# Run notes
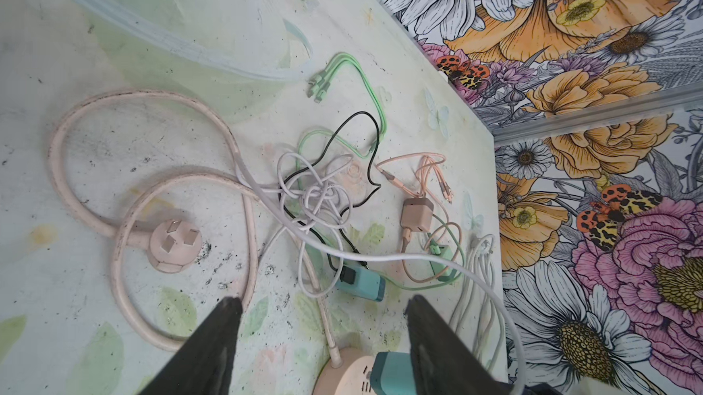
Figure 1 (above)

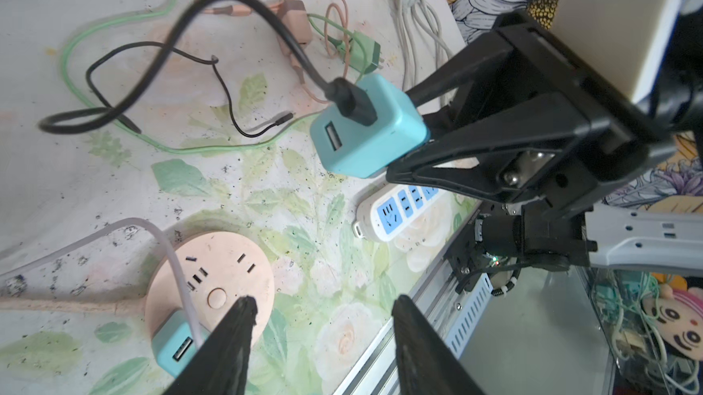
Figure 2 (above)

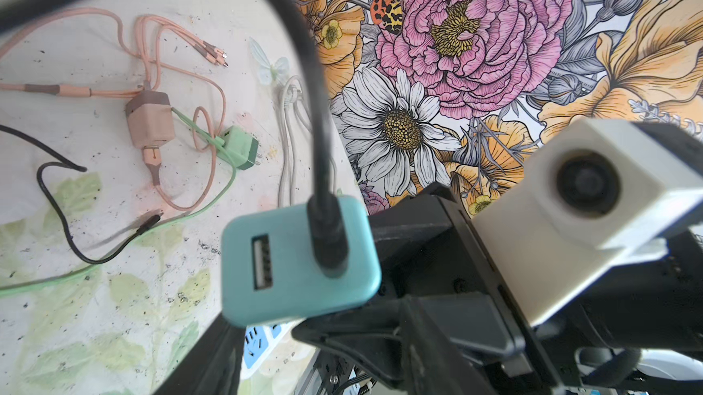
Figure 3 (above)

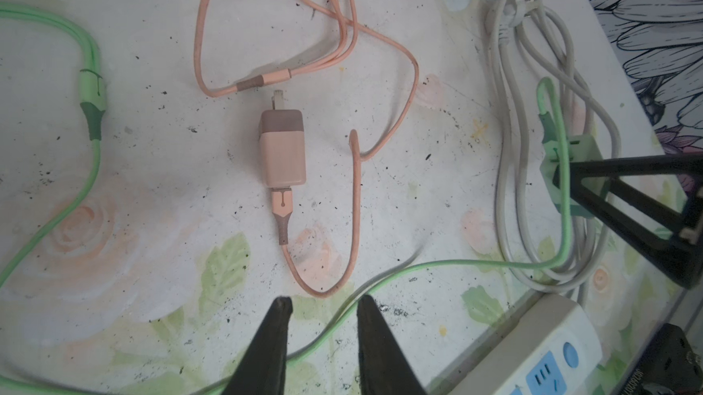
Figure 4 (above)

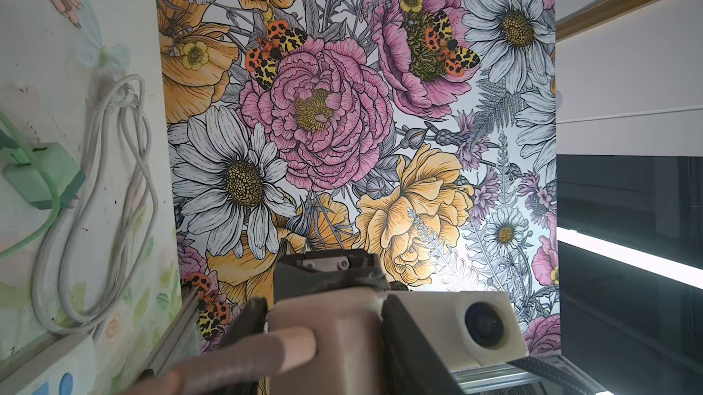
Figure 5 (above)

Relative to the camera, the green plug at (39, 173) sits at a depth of 0.234 metres.
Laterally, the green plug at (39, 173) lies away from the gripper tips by 0.243 metres left.
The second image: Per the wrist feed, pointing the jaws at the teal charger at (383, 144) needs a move up.
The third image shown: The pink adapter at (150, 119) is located 0.249 metres from the end effector's fingertips.
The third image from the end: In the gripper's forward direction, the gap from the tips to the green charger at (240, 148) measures 0.266 metres.
